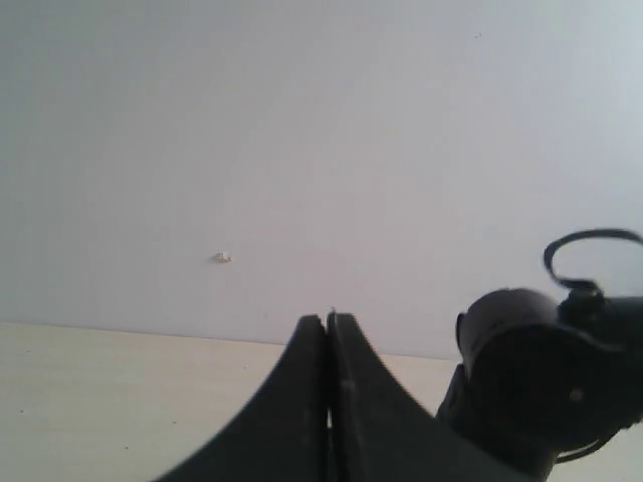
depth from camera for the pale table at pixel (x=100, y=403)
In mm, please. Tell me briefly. Around 534 millimeters.
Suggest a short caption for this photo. Dark gripper before a plain pale wall
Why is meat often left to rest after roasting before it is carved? Resting helps the meat hold on to its juices when it is cut.
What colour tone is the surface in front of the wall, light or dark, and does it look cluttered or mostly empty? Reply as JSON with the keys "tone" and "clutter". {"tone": "light", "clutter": "mostly empty"}
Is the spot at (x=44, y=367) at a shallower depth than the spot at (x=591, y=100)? yes
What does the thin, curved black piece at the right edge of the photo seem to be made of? It looks like a cable with a rubber or plastic covering.
